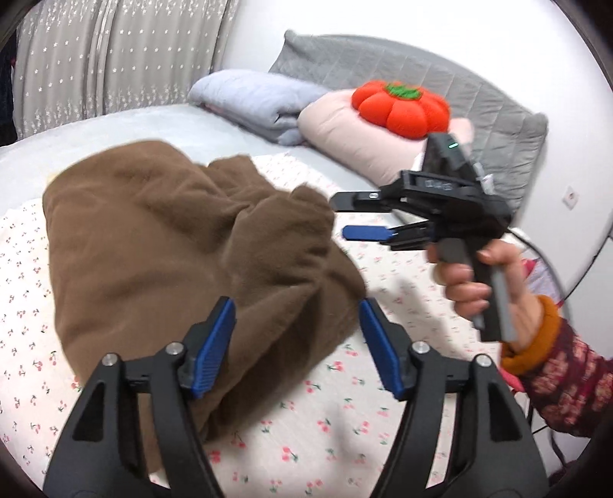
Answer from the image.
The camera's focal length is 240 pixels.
Which is farther out, the cherry-print sheet at pixel column 365, row 396 or the pink pillow at pixel column 356, row 134?
1. the cherry-print sheet
2. the pink pillow

2

Looking at this photo, what's the depth of the rumpled brown garment at pixel column 184, row 245?
1. 10.6 centimetres
2. 17.1 centimetres
3. 27.6 centimetres
4. 6.5 centimetres

2

Report the depth value at the grey quilted headboard at pixel column 422, row 73.
1. 174.3 centimetres
2. 84.5 centimetres

2

